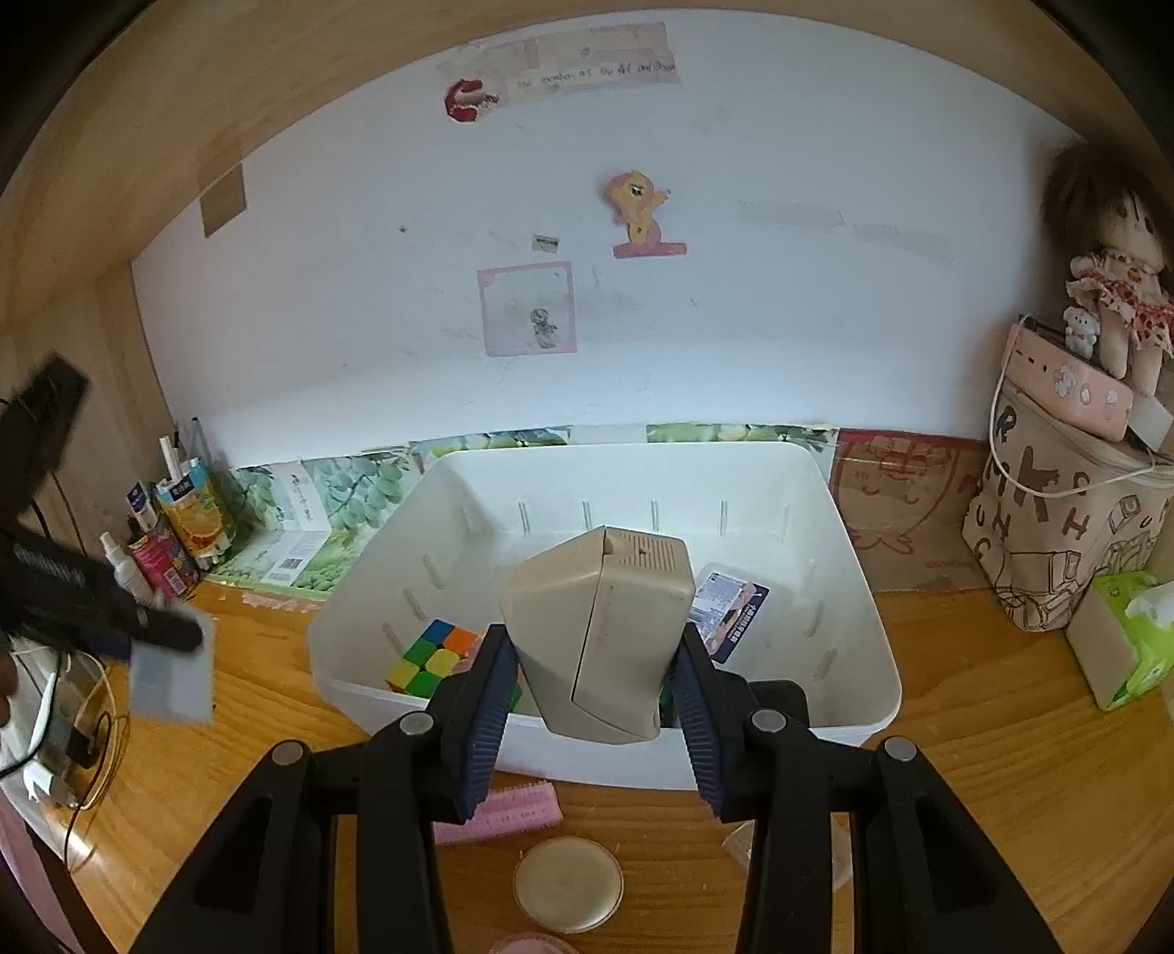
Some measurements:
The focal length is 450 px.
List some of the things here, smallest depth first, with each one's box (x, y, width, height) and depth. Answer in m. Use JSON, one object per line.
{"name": "round beige lid", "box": [514, 836, 110, 98], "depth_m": 0.164}
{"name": "pink comb", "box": [433, 782, 130, 63], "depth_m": 0.194}
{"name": "colorful puzzle cube", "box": [385, 619, 137, 91], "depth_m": 0.246}
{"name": "white plastic bin", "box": [308, 442, 593, 347], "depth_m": 0.361}

